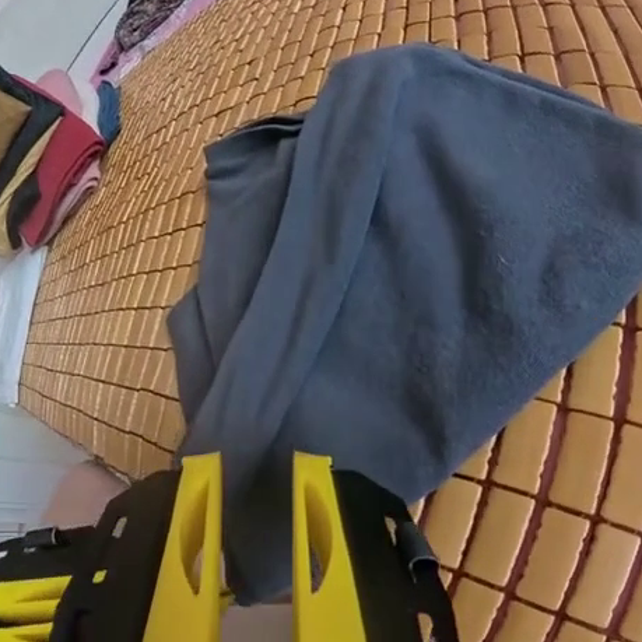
**Question:** Assess if pixel (540, 326) is at a larger distance from the camera than pixel (396, 361).
**Answer:** No.

**Question:** Of pixel (223, 195) and pixel (453, 382), which one is farther from the camera?
**Answer:** Pixel (223, 195).

**Question:** Which one is more in the foreground, pixel (167, 442) or pixel (3, 273)?
**Answer:** Pixel (167, 442).

**Question:** What's the depth of pixel (150, 111) in this frame in cm?
**Answer:** Approx. 62.1 cm.

**Question:** What's the length of the vector from pixel (453, 382) to pixel (540, 326) in cm?
**Answer:** Approx. 4.9 cm.

**Question:** Using depth, how far is pixel (3, 273) from pixel (396, 361) in cm?
**Answer:** Approx. 104.8 cm.

